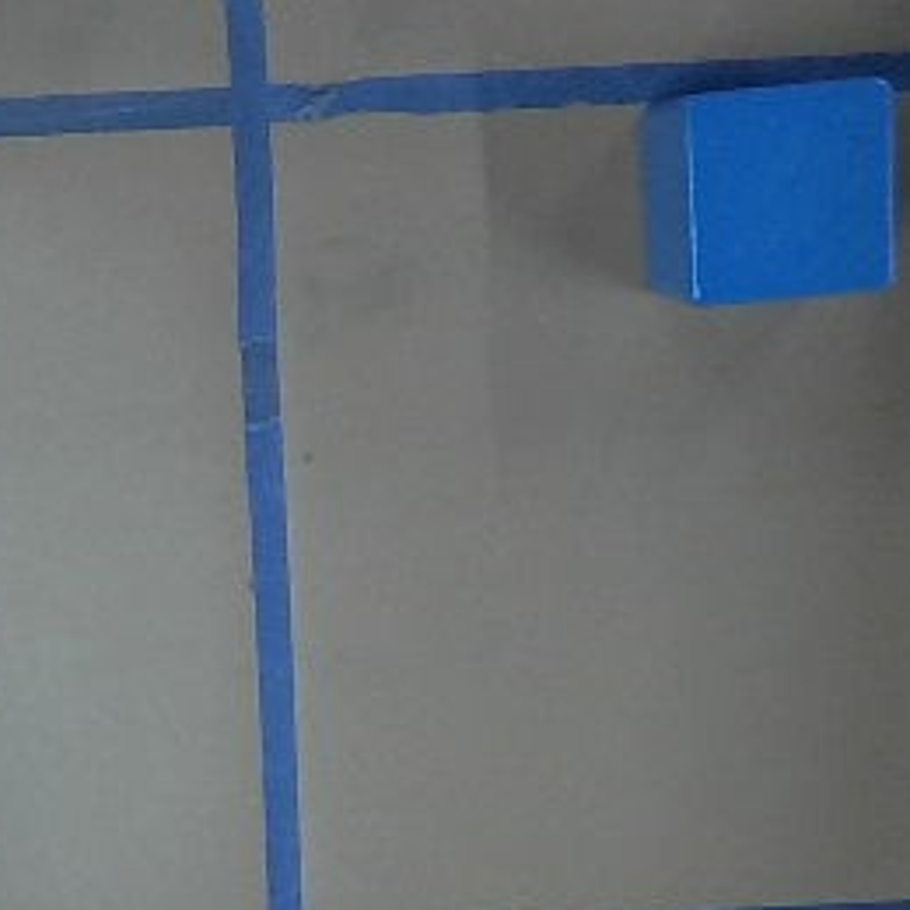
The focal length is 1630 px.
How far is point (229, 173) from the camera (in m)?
0.432
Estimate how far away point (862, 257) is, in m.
0.389
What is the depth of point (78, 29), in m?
0.423
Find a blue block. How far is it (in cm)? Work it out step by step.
Location: (764, 180)
Opposite edges: (648, 200), (892, 185)
Size in pixels = √((892 − 648)² + (200 − 185)²) = 244 px
Physical size ≈ 5.9 cm
Distance = focal length × physical size ÷ size in pixels = 1630 × 5.9 ÷ 244 = 39.4 cm
